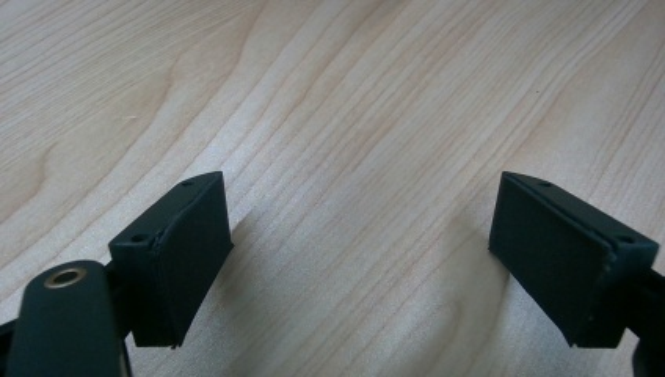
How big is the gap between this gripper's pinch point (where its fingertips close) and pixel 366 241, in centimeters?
1.3

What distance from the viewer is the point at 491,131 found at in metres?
0.12

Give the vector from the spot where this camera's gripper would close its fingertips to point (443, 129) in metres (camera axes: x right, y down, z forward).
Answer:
(0.030, -0.029, 0.009)

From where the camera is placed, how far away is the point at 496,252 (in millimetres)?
101

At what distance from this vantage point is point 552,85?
0.433ft

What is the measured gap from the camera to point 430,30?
14.6 centimetres

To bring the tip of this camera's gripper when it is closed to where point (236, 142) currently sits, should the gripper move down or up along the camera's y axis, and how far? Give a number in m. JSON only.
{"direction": "up", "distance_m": 0.024}

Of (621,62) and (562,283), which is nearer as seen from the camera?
(562,283)

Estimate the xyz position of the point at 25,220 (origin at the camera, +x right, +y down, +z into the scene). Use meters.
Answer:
(-0.097, 0.010, 0.107)

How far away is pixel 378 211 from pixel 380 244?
1.1 cm

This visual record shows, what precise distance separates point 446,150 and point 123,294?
0.10m

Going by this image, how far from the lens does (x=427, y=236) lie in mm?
105

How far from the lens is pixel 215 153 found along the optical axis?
118 millimetres

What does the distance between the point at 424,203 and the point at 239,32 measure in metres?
0.11

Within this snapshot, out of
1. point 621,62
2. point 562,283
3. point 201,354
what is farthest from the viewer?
point 621,62

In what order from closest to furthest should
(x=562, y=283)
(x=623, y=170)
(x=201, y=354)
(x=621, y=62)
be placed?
1. (x=562, y=283)
2. (x=201, y=354)
3. (x=623, y=170)
4. (x=621, y=62)

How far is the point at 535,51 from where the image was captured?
140mm

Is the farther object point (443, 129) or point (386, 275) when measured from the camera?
point (443, 129)

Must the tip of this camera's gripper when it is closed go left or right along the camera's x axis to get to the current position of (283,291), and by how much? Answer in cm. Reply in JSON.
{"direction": "left", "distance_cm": 2.4}

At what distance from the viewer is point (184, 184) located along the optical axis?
0.09m

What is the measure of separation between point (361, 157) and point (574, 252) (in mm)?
69

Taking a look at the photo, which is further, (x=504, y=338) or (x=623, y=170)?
(x=623, y=170)

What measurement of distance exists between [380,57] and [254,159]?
67 millimetres

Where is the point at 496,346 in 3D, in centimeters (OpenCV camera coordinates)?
(4.4, 4.2, 9.1)

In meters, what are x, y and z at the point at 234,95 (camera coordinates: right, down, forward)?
(-0.037, -0.036, 0.130)

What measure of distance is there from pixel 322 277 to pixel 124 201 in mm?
69

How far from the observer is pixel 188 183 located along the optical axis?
87 millimetres
